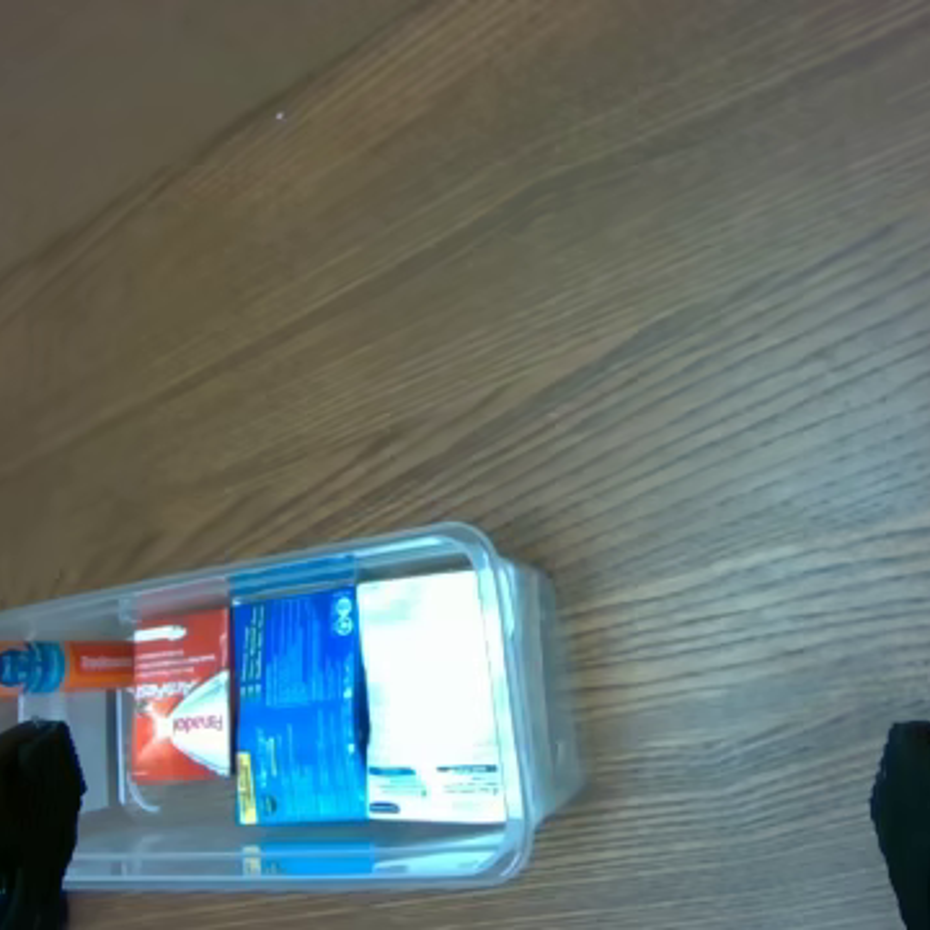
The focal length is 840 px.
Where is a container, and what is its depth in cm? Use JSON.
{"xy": [171, 856], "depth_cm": 40.7}
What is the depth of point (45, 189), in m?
0.587
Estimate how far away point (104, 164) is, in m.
0.578
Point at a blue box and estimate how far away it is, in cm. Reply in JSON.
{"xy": [293, 631], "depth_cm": 42.8}
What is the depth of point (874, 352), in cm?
36.0
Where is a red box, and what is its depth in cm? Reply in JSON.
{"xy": [182, 641], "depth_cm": 46.4}
